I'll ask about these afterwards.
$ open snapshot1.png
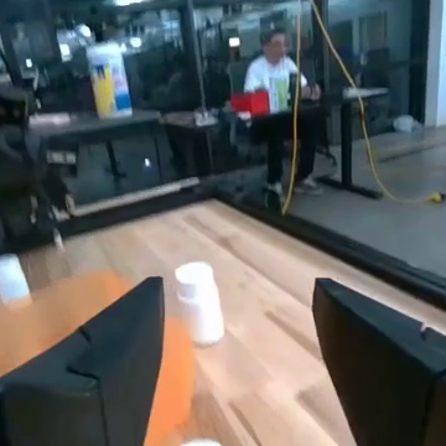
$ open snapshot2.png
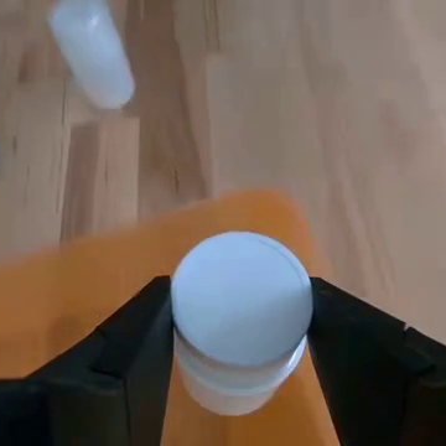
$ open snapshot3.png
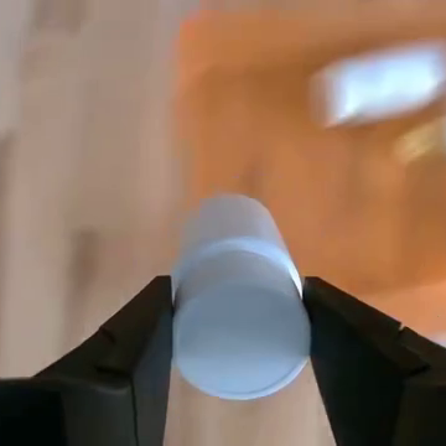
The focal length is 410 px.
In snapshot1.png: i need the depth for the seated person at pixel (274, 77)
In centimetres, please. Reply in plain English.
About 300cm.
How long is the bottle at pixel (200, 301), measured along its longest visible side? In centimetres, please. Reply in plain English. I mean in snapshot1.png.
Probably 8cm.
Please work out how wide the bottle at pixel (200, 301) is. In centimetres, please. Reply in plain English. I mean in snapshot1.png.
It's about 3cm across.
